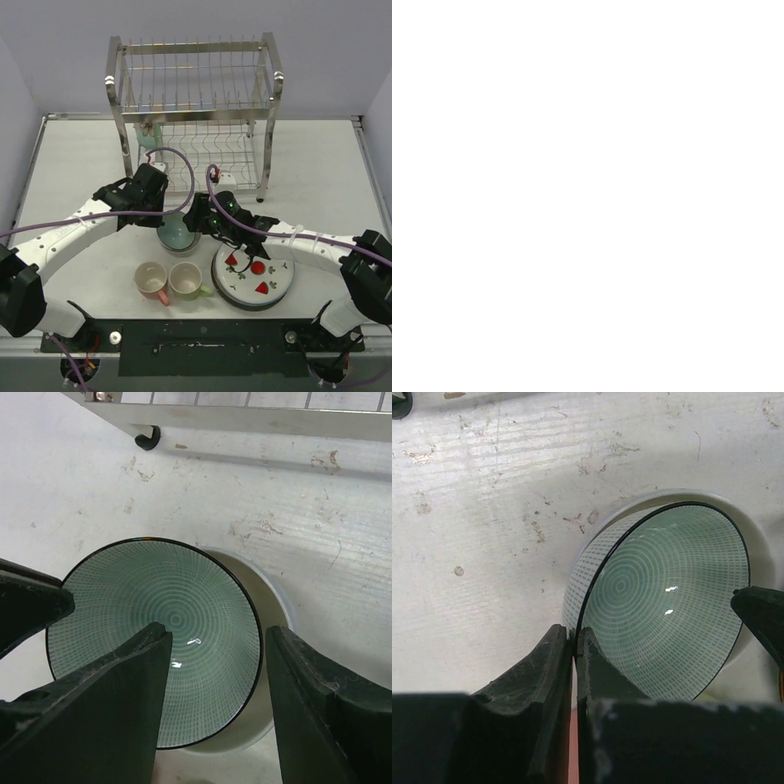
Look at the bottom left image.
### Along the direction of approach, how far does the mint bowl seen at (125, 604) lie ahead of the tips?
1.4 inches

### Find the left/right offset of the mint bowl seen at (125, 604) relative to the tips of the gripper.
2.0 inches to the left

